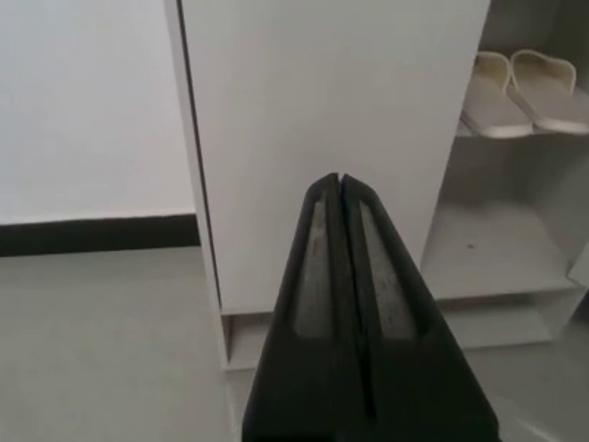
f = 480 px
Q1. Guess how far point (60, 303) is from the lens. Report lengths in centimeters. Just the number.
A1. 84.8

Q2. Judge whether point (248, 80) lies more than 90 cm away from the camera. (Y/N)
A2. N

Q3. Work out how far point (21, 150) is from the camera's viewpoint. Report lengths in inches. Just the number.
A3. 30.8

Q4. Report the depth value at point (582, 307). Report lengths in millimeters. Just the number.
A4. 866

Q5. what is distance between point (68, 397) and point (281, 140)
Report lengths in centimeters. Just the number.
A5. 54.8

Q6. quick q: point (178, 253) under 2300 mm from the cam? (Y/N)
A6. Y

